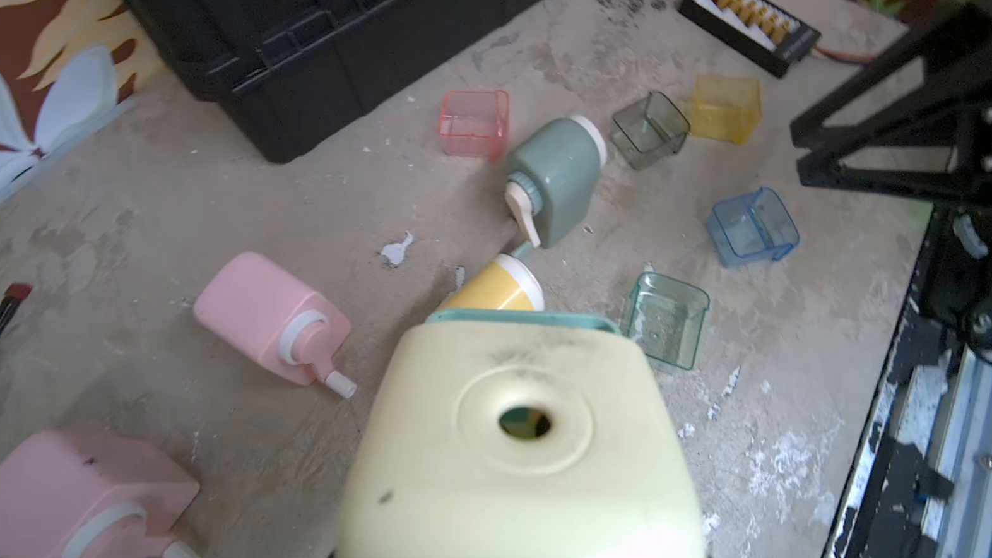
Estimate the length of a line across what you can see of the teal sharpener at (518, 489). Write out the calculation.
Actual size: about 5.0 cm
Opposite edges: (345, 489), (695, 489)
Size in pixels = 695 - 345 = 350 px
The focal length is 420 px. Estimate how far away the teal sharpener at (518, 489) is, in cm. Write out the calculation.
Distance = focal length * actual size / size in pixels = 420 * 5.0 / 350 = 6.0 cm
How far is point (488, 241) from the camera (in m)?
0.374
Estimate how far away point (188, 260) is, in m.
0.363
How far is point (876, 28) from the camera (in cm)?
48.7
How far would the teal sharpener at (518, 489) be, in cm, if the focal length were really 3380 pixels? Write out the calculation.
Distance = focal length * actual size / size in pixels = 3380 * 5.0 / 350 = 48.3 cm
